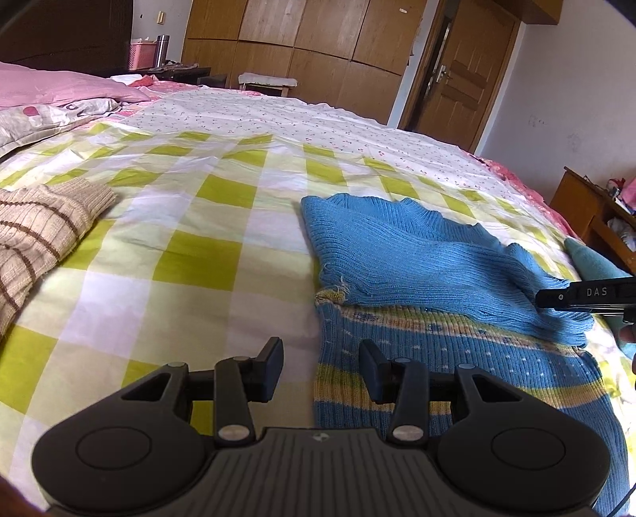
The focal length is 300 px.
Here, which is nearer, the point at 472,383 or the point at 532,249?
the point at 472,383

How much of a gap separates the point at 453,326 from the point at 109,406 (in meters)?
0.213

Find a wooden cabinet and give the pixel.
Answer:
[584,207]

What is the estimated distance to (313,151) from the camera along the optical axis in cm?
46.9

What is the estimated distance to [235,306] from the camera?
179 millimetres

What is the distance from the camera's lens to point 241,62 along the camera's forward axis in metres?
1.669

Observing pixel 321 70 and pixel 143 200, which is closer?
pixel 143 200

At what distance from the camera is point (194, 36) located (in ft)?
4.903

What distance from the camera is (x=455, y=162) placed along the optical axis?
2.547ft

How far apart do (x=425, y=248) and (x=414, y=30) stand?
2290mm

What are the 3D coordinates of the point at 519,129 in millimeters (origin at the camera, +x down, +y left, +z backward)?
(-1383, -1869, -2064)

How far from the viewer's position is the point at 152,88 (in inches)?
33.55

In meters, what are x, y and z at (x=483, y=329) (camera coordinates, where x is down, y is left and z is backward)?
(0.042, -0.130, -0.209)

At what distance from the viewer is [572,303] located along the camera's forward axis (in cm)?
19.1

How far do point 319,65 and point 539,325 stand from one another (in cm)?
217.6

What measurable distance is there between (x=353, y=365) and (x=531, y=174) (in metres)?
2.686

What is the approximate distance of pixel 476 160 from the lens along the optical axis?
3.484ft

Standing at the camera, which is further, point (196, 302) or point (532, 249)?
point (532, 249)
